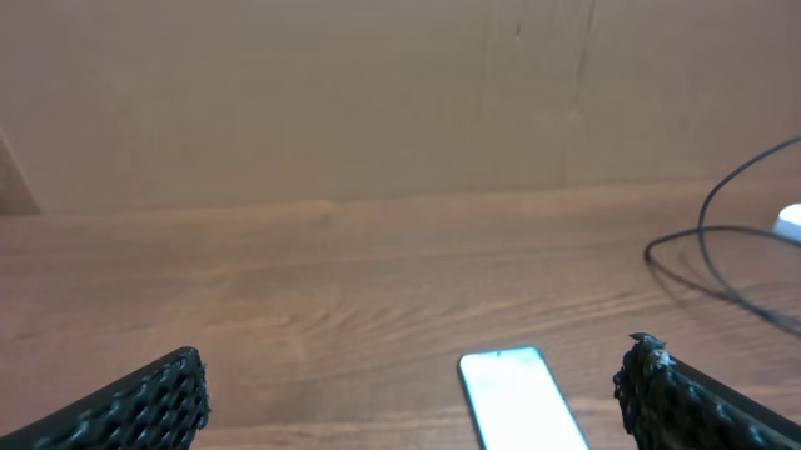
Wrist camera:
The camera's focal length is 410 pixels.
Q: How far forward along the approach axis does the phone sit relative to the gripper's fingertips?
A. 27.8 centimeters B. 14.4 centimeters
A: B
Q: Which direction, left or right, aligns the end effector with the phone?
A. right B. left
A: A
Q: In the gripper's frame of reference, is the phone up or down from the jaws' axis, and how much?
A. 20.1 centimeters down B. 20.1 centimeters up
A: A
